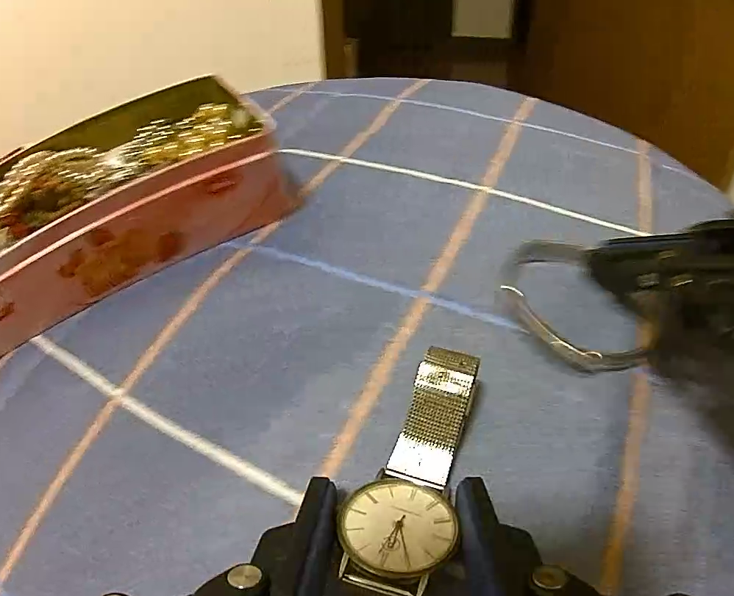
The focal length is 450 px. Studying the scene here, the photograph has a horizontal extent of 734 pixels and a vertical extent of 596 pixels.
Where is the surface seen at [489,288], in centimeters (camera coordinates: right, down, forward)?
(5.0, -0.5, 18.0)

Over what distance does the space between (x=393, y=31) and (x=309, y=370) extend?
305.1 centimetres

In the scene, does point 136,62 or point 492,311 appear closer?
point 492,311

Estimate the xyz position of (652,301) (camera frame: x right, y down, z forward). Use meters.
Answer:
(0.125, -0.003, 0.171)

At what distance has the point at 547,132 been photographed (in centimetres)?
28.0

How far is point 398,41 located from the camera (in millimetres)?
2674

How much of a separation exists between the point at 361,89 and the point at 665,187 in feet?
0.78

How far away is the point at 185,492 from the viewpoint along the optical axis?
12.4 centimetres

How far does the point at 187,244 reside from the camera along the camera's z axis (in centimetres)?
20.5

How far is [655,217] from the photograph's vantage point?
21.1 centimetres

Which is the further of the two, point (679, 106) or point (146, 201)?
point (679, 106)

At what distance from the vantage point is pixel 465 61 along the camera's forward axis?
2662mm

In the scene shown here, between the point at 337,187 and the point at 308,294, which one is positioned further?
the point at 337,187

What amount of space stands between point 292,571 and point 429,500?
43 mm

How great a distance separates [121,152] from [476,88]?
0.910 ft

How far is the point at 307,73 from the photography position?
1279 mm

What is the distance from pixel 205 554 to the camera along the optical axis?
110 mm

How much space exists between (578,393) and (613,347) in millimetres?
29

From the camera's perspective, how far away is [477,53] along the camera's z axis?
284.8 centimetres

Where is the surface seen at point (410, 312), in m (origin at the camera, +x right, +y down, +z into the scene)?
(0.017, 0.006, 0.173)

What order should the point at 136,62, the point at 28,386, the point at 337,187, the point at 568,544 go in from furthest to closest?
1. the point at 136,62
2. the point at 337,187
3. the point at 28,386
4. the point at 568,544

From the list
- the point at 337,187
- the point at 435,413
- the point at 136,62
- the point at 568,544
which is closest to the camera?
the point at 568,544

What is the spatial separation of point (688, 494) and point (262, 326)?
166 millimetres
